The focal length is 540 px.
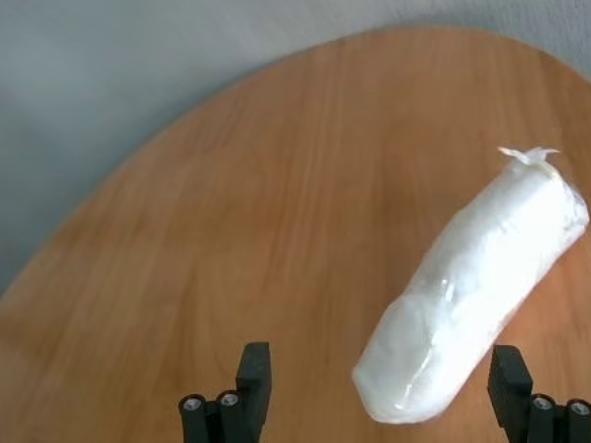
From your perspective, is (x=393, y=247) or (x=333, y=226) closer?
(x=393, y=247)

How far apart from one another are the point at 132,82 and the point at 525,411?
2.139 ft

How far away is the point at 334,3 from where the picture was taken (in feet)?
1.573

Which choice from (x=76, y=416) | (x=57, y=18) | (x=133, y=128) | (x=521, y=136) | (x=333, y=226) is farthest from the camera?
(x=133, y=128)

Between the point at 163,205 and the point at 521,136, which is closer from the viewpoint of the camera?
the point at 521,136

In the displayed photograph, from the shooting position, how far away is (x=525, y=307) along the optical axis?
23.7 centimetres

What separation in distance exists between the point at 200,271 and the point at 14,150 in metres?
0.716

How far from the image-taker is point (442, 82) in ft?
1.231

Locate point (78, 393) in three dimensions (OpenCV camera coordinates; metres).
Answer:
(-0.154, 0.123, 0.398)

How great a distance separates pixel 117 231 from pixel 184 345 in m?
0.197

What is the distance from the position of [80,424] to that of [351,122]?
0.936 ft

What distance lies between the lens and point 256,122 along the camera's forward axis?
0.498m

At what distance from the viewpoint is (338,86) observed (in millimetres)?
453

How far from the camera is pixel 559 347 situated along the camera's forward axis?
21.8 centimetres

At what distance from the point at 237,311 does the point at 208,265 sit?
2.44 inches

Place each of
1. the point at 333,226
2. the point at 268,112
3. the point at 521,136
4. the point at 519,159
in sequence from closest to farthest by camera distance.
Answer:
the point at 519,159 → the point at 521,136 → the point at 333,226 → the point at 268,112

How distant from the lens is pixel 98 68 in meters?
0.690

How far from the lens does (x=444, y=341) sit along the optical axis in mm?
209

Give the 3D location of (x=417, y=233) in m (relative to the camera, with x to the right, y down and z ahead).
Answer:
(0.070, 0.007, 0.304)

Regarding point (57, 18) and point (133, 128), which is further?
point (133, 128)

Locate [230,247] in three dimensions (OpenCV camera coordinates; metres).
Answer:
(-0.047, 0.019, 0.401)

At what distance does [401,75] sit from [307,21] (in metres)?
0.142

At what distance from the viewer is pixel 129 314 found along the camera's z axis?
0.422 metres
